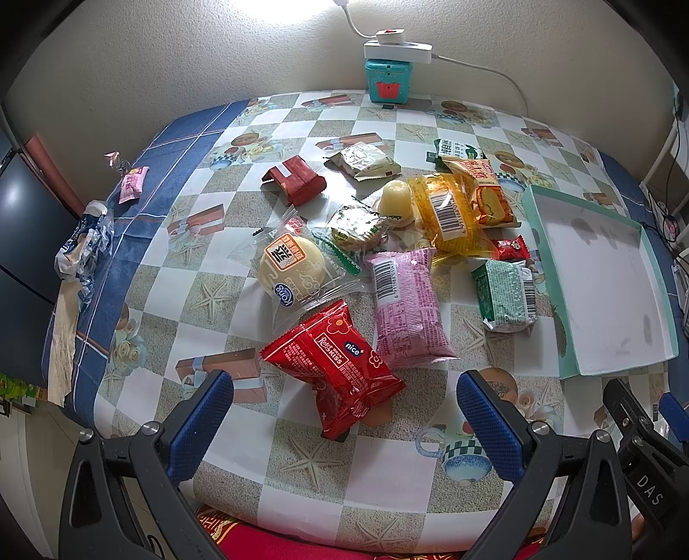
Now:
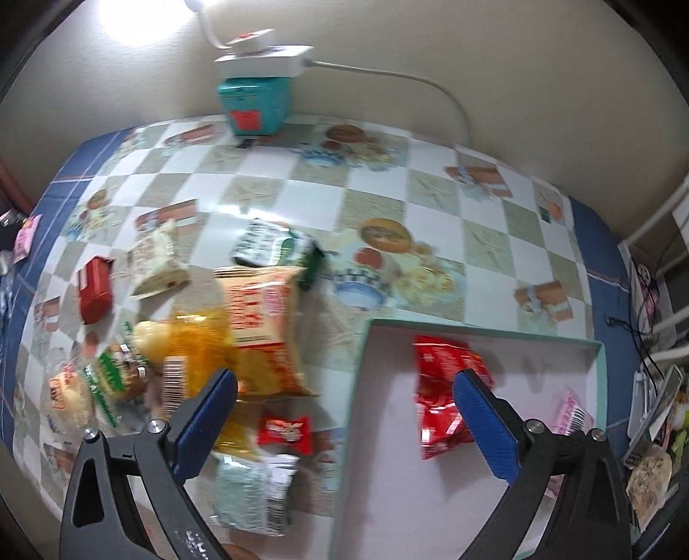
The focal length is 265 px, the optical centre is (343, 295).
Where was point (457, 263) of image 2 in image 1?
[549, 176]
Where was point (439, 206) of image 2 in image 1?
[527, 148]
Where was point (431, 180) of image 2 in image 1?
[516, 135]
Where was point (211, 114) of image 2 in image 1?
[337, 89]
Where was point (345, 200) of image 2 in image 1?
[478, 141]
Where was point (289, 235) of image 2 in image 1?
[469, 147]
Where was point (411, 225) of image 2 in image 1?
[518, 156]
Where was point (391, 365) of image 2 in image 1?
[542, 218]
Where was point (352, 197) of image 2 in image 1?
[481, 139]
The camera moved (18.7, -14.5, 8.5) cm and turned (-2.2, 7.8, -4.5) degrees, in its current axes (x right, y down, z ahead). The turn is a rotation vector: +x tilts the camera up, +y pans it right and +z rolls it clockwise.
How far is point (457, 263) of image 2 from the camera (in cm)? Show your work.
Match in image 1: (549, 176)
Lens distortion: too large to triangulate
Depth by eye ≈ 24.3 cm
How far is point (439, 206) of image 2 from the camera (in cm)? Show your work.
Match in image 1: (527, 148)
Lens distortion: too large to triangulate
Depth by eye ≈ 27.1 cm
